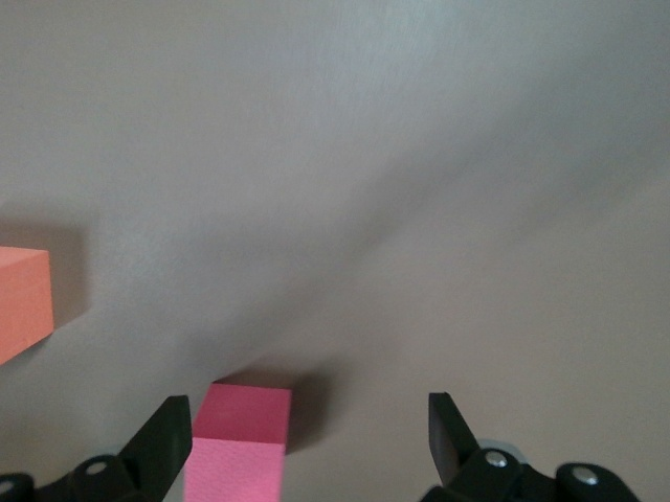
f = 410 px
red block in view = yes
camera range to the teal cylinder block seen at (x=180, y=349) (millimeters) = teal cylinder block not visible
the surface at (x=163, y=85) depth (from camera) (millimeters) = 251
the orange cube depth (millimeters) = 253
